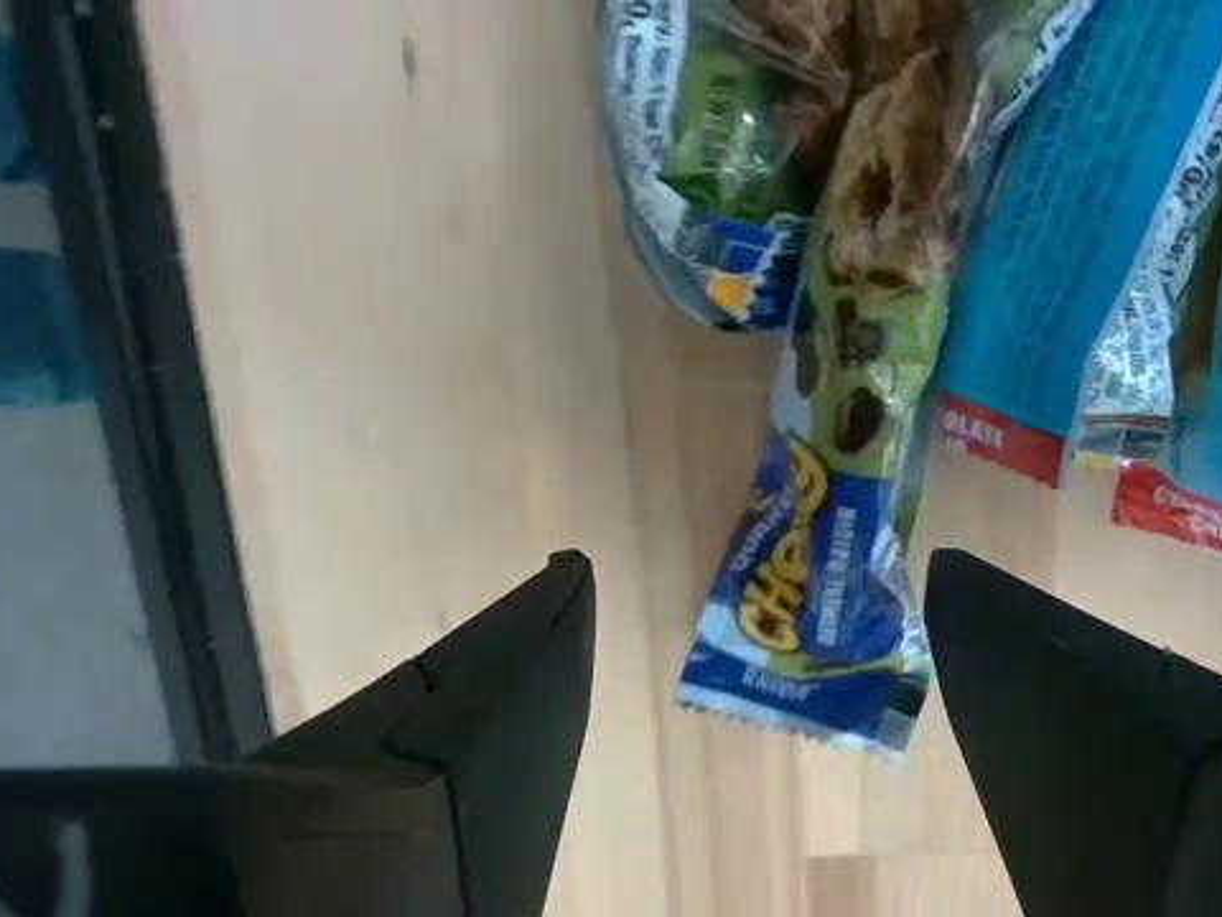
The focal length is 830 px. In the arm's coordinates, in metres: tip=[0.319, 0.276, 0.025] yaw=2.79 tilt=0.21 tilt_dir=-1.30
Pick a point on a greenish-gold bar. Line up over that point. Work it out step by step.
Greenish-gold bar: at (833, 551)
Where the gripper would land: (783, 581)
Error right in the image ≈ 0.006 m
Error up in the image ≈ 0.006 m
Image right, in the arm's axes = (cos(yaw), sin(yaw)) = (cos(2.79), sin(2.79)) = (-0.939, 0.344)
Image up, in the arm's axes = (-sin(yaw), cos(yaw)) = (-0.344, -0.939)
Move = error right * image right + error up * image up = 0.006 * (-0.939, 0.344) + 0.006 * (-0.344, -0.939) = (-0.008, -0.004) m
Goal = tip + move = (0.319, 0.276) + (-0.008, -0.004) = (0.311, 0.272) m
Distance to move = sqrt((-0.008)^2 + (-0.004)^2) = 0.009 m
Lined up before the move (within 0.02 m)? 0.009 < 0.02, so yes
